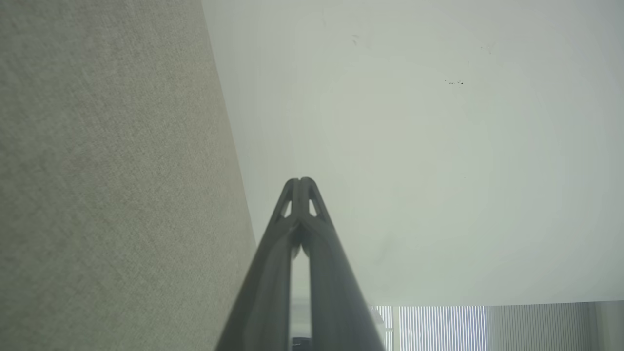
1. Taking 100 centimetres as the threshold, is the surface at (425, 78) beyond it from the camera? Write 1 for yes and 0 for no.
0
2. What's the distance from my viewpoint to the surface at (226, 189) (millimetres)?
359
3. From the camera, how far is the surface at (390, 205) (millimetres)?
801
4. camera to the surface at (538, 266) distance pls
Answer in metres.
0.859
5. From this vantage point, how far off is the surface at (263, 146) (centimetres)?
68.1
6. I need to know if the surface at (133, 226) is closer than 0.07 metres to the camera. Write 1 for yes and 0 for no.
0
